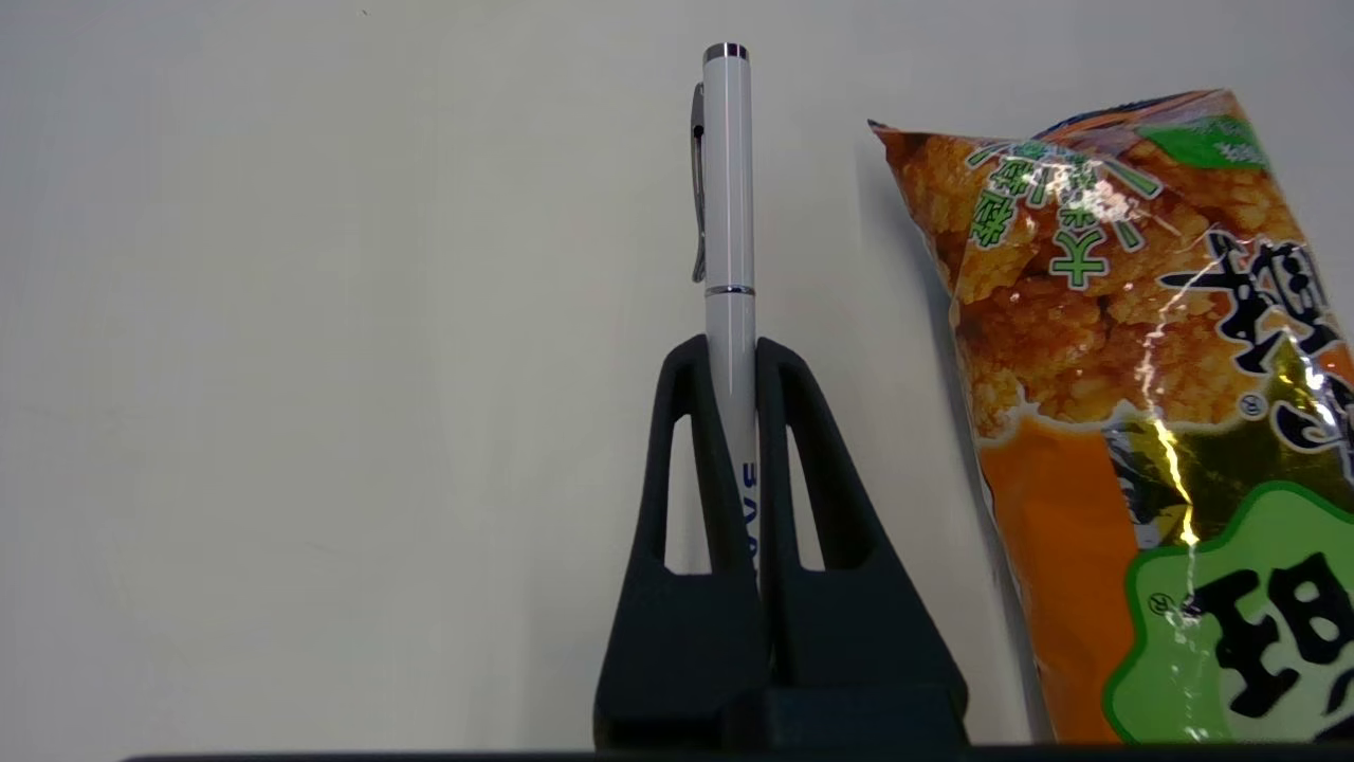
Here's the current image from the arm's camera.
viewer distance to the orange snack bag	14.3 centimeters
